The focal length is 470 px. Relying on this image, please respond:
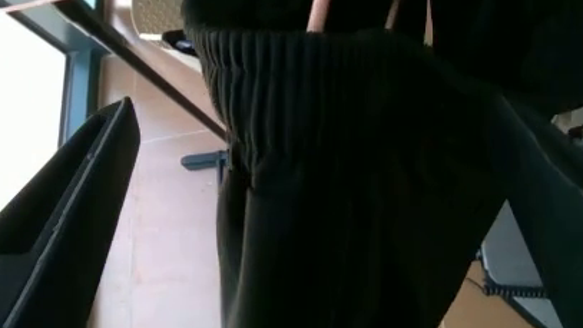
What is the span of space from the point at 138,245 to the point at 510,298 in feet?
3.237

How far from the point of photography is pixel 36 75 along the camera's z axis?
1451 mm

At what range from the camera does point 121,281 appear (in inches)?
53.43

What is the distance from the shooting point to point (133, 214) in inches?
54.90

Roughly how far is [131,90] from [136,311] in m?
0.698

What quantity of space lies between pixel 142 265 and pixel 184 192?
0.240 meters

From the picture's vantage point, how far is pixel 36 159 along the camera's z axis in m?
1.403

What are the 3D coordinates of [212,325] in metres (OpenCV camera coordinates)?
(-0.212, 0.431, 1.259)

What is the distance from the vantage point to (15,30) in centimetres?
137.4

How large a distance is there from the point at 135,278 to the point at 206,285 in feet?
0.734

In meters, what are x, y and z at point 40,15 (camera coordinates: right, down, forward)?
(-0.785, -0.465, 1.394)

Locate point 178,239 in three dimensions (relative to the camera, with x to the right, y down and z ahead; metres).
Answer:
(-0.329, 0.219, 1.352)

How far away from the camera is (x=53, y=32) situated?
1.482m

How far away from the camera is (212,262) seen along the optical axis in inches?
51.36

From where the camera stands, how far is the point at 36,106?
1432 mm

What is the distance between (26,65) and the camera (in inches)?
55.48

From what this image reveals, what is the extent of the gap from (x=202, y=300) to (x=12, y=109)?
792mm
